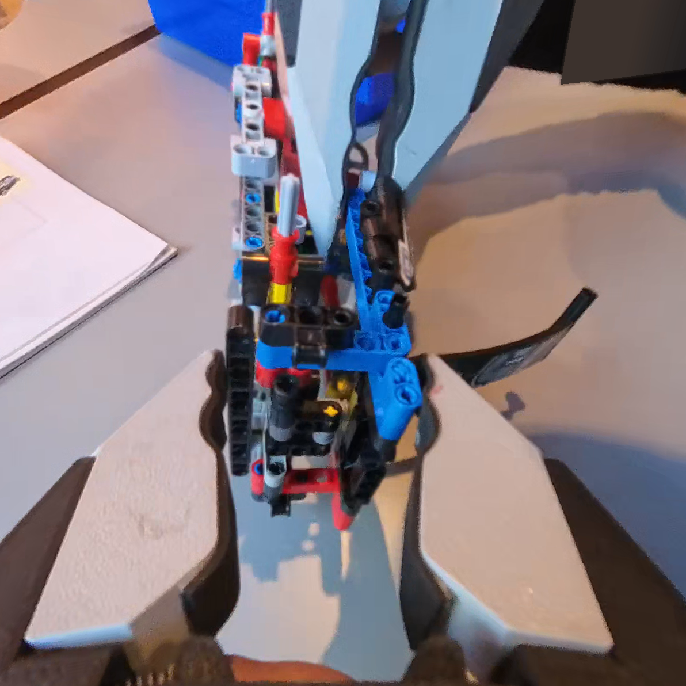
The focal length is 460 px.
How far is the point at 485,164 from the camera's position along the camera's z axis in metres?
0.384

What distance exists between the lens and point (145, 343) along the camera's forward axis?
0.829ft

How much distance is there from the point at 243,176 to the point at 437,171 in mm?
235

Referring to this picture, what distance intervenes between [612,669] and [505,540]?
0.021 metres

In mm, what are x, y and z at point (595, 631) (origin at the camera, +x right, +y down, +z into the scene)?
(34, 39, 60)

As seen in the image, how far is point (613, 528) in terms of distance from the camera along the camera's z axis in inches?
2.98

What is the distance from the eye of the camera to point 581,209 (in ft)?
1.161

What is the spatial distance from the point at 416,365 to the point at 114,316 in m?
0.206

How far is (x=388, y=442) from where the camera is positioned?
0.119 metres

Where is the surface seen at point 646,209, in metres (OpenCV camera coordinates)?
(0.217, -0.091, 0.358)

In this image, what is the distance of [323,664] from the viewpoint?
6.36 inches

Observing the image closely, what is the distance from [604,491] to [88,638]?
0.740 feet

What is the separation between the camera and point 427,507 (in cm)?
7.8

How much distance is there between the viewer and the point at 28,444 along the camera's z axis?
0.209 meters

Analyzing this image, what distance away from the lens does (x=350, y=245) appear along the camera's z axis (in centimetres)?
16.1

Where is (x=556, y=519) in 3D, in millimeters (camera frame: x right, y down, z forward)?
(36, 30, 77)
